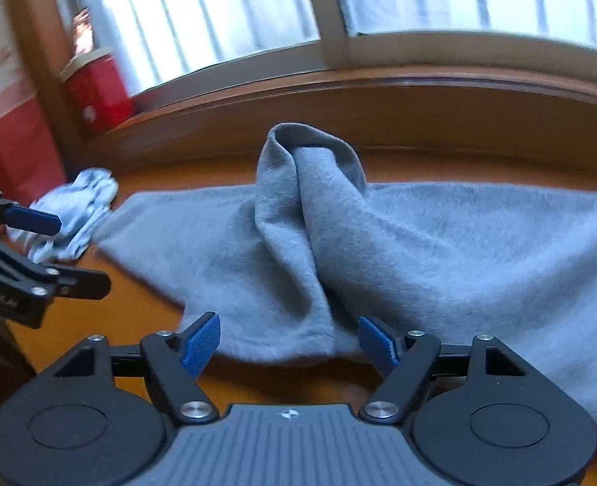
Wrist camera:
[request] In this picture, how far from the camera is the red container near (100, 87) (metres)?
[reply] 0.542 m
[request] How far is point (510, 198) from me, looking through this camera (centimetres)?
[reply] 21.6 cm
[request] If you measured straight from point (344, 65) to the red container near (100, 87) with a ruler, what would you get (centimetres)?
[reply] 54.8 cm
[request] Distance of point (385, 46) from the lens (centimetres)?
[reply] 35.4 cm
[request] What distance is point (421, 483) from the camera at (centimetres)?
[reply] 3.6 cm
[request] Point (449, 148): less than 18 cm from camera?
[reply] no
